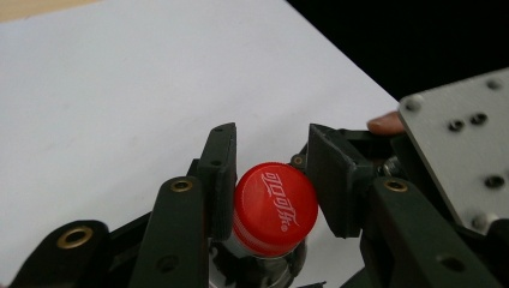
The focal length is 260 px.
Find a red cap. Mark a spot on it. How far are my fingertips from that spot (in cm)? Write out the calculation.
Where the fingertips would meet: pixel (276, 161), depth ≈ 11.4 cm
Red cap: pixel (276, 204), depth ≈ 9.2 cm
Ahead = object depth − fingertip depth = 9.2 − 11.4 = -2.2 cm
Right of the fingertips ≈ -0.2 cm
Down from the fingertips ≈ 1.4 cm
Distance = √(ahead² + right² + down²) = √((-2.2)² + (-0.2)² + 1.4²) = 2.6 cm
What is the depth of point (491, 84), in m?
0.11
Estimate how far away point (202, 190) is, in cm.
7.5
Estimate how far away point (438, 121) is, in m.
0.11
